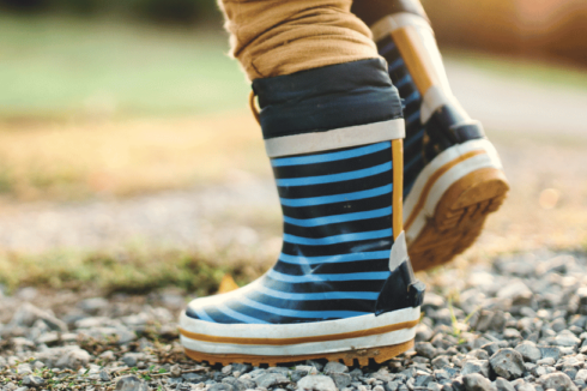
In this image, the depth of the boot sole located at (x=303, y=341) is roughly 57.8 centimetres.
In this image, the depth of the blue striped rubber boot located at (x=324, y=232) is roughly 59.2 centimetres.
In this image, the depth of the dark navy boot cuff located at (x=327, y=98) is roughly 57.5 centimetres.
In this image, the depth of the yellow boot sole trim located at (x=296, y=340) is roughly 57.8 centimetres.
In this image, the depth of the surface at (x=367, y=2) is roughly 70.3 centimetres.
In this image, the depth of the surface at (x=442, y=199) is roughly 63.5 centimetres.
A straight line from the dark navy boot cuff located at (x=327, y=98) to the boot sole located at (x=303, y=341) would be 16.1 centimetres long.
